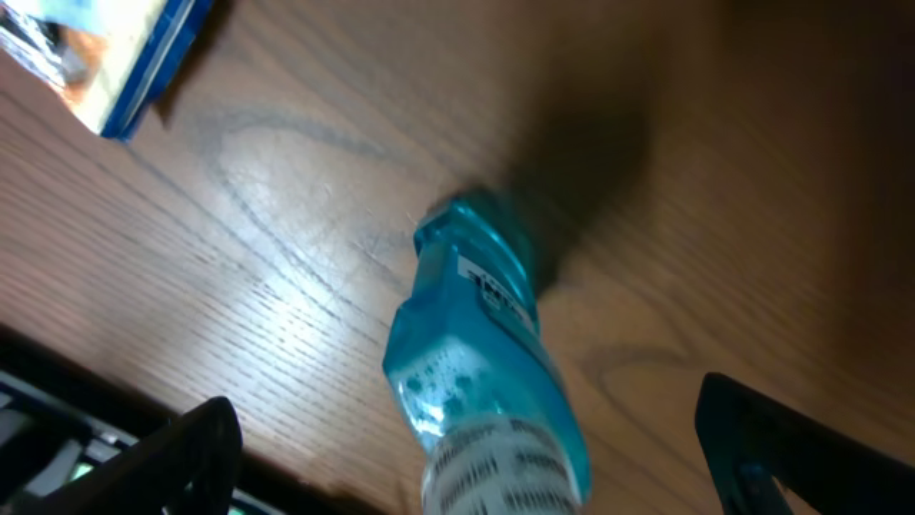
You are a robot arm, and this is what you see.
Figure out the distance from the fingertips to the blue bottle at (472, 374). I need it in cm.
About 1.6 cm
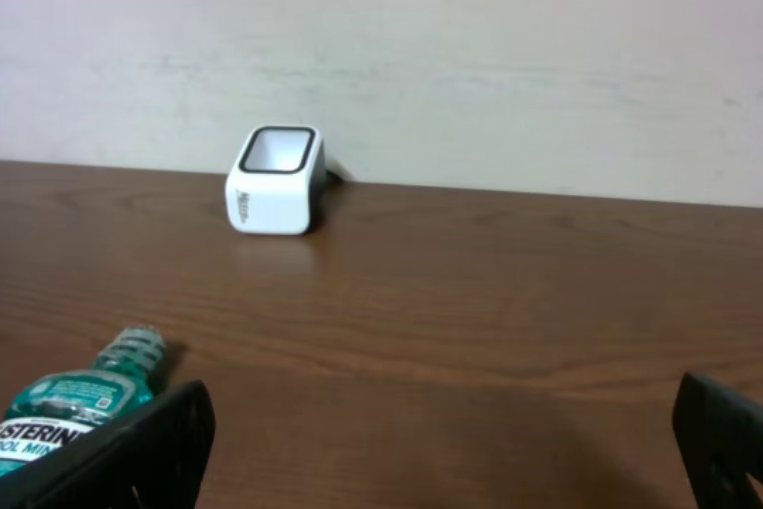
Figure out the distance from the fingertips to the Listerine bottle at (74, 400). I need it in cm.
About 24.7 cm
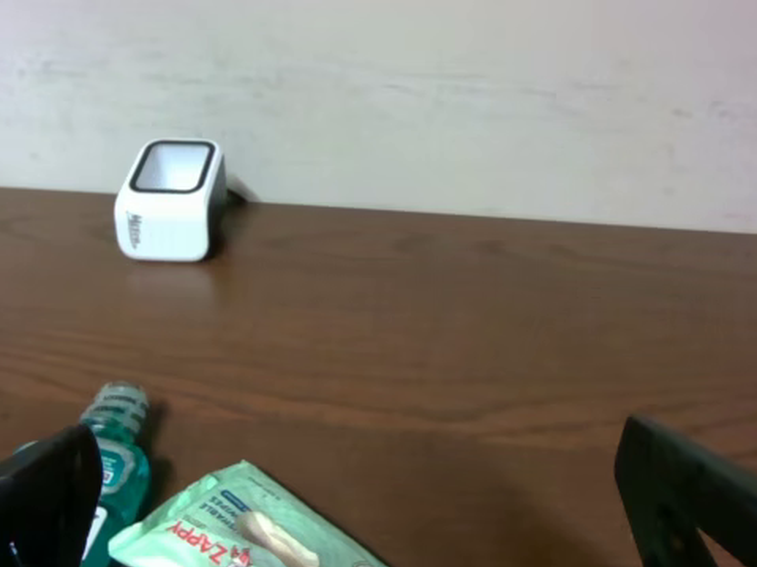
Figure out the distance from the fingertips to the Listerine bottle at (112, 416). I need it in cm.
About 23.0 cm
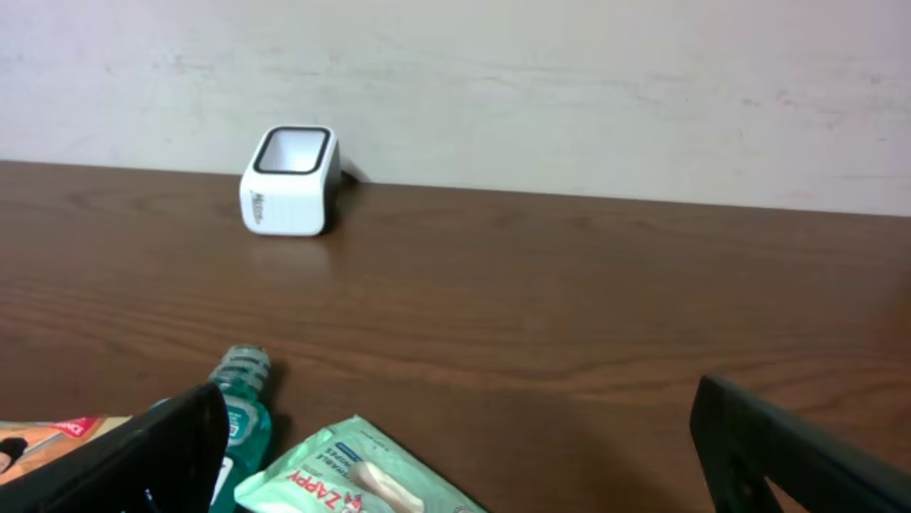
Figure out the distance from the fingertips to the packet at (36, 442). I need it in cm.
About 23.8 cm
